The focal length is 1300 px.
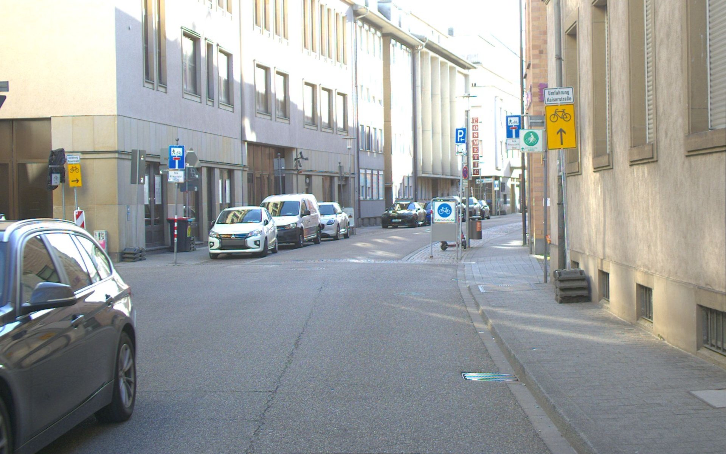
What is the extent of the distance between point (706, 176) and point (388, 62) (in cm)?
6428

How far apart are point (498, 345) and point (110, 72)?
76.0 ft

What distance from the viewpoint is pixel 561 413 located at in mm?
9269

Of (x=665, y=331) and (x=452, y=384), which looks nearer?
(x=452, y=384)

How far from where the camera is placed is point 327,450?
822 centimetres

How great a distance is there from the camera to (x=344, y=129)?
65.4 meters

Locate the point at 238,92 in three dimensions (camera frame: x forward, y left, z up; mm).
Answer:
(48945, 4632, 4873)

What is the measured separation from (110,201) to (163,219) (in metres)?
3.64

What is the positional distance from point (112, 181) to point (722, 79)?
84.7 ft

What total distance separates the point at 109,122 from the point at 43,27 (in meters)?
3.17

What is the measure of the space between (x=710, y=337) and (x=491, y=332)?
4.60 meters

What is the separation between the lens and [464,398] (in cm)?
1049

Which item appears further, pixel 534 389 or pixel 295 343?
pixel 295 343

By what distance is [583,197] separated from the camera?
1995 centimetres

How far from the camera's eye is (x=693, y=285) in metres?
12.0

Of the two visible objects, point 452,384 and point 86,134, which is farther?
point 86,134

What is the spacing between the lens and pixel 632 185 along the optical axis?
49.8 ft

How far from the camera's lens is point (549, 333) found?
48.1 feet

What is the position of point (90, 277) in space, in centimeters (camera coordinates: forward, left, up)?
(861, 179, -36)

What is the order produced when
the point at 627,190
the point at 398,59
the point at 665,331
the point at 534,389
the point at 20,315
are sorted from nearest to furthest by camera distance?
the point at 20,315 → the point at 534,389 → the point at 665,331 → the point at 627,190 → the point at 398,59

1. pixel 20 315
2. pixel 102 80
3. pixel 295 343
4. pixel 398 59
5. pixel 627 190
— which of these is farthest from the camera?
pixel 398 59

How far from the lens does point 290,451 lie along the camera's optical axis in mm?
8175

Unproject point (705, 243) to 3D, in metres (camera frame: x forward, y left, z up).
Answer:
(11.57, -3.07, -0.19)
